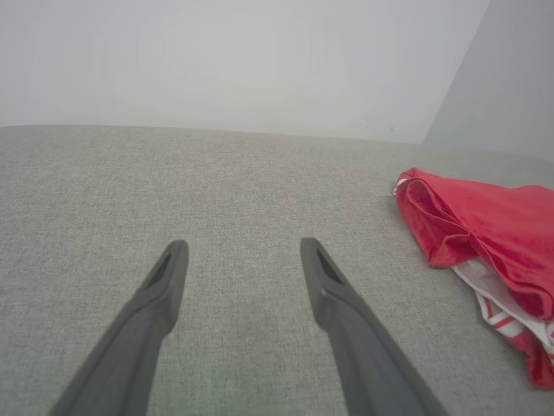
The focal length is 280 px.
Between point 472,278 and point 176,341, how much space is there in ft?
0.74

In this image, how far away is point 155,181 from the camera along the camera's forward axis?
10.74 inches

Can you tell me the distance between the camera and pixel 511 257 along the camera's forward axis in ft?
0.72

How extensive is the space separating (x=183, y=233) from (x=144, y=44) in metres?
0.46

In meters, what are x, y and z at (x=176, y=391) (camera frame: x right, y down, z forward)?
(-0.052, 0.095, 0.143)

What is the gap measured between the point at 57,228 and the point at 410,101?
2.412ft

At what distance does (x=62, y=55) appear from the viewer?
0.47m

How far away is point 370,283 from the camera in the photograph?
0.22 metres

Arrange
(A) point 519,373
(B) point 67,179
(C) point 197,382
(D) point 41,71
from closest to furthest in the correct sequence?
1. (C) point 197,382
2. (A) point 519,373
3. (B) point 67,179
4. (D) point 41,71

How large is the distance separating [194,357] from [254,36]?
0.56 metres

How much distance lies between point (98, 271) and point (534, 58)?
0.96 meters

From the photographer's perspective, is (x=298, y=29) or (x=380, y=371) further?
(x=298, y=29)

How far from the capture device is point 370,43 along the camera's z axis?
580 mm

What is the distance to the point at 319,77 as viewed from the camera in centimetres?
60.1

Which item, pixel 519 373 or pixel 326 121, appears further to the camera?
pixel 326 121

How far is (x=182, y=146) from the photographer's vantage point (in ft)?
1.14

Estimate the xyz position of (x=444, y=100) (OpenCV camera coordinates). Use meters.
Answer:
(0.400, -0.259, 0.695)

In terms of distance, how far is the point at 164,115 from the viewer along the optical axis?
58.0 centimetres

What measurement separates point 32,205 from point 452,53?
2.623ft

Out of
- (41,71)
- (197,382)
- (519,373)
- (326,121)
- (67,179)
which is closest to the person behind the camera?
(197,382)

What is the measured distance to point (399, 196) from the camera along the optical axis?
281 mm

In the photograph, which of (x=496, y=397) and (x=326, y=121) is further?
(x=326, y=121)

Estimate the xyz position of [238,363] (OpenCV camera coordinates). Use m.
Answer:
(-0.022, 0.088, 0.159)
